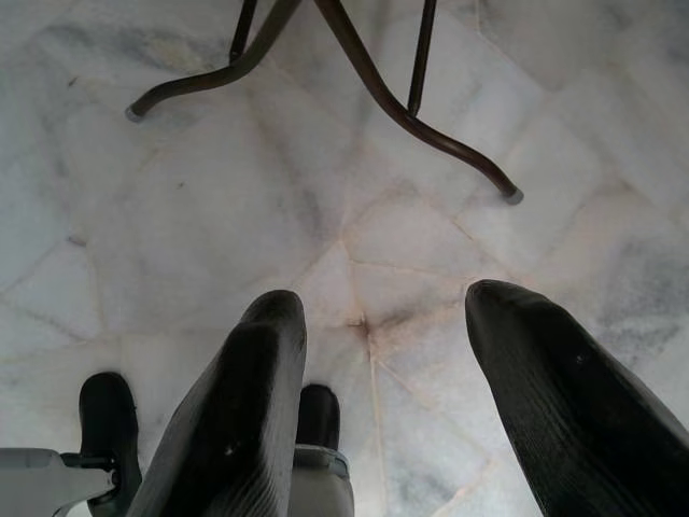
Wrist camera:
1. Give me the depth of the spot at [296, 298].
10.3 cm or so.
2. What depth would a depth sensor at the camera report for the spot at [181, 64]?
The spot at [181, 64] sits about 74.5 cm away.
3. Estimate the camera's range to the spot at [448, 139].
About 59.6 cm.
4. Give me the range from the camera to the spot at [444, 372].
Around 64.6 cm.
